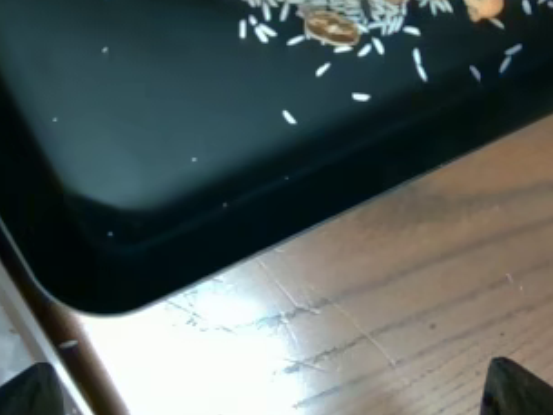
Input: Determine whether point (111, 29) is positioned at a distance of less than 260 mm from the camera. (yes/no)
Output: yes
Input: Camera-to-point (387, 265) range in millimeters?
Output: 240
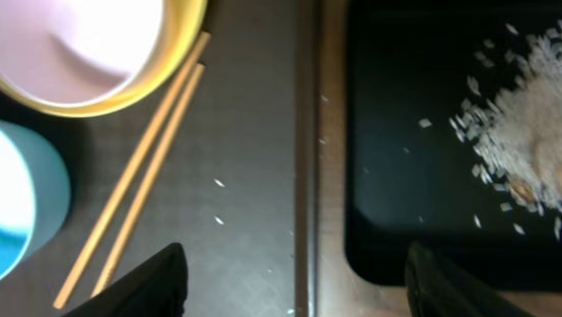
Input: Determine whether point (174, 138) is positioned at a distance of less than 100 mm from the camera. (yes/no)
Output: no
Input: Camera-to-point (556, 96) range in millimeters?
Output: 211
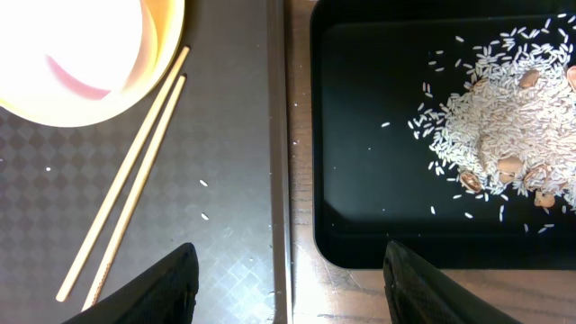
Input: Determine whether point (241, 217) is positioned at a distance of less than 150 mm from the camera. (yes/no)
Output: no
Input: Camera-to-point (275, 277) range in millimeters?
Output: 242
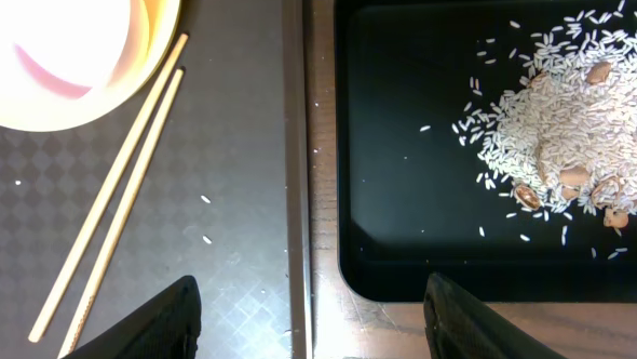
Input: Determine whether point (73, 74) is positioned at a distance of less than 100 mm from the camera. (yes/no)
Output: no
Input: Camera-to-point (620, 273) range in millimeters?
Output: 228
